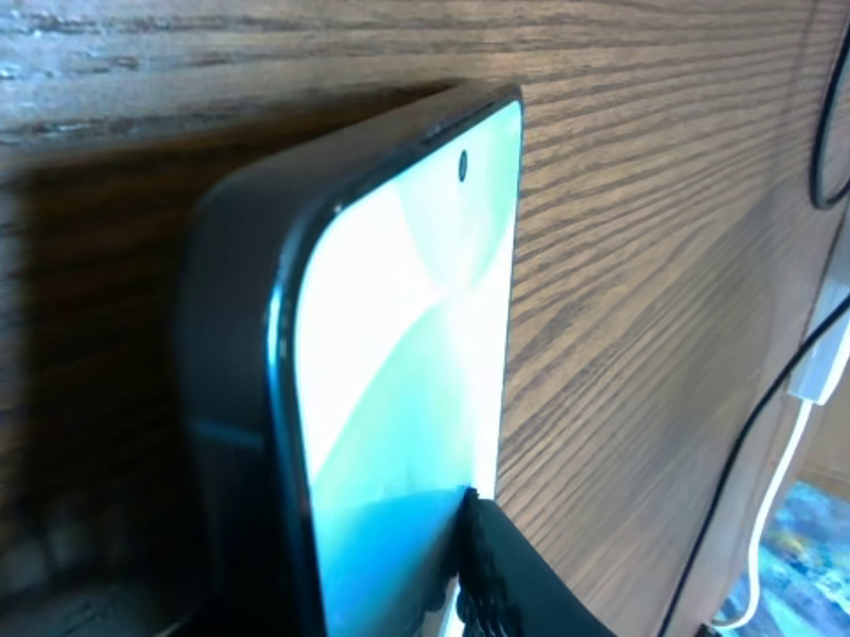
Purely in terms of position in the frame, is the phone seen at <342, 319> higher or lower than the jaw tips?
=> higher
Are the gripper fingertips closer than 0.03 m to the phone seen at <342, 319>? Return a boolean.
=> false
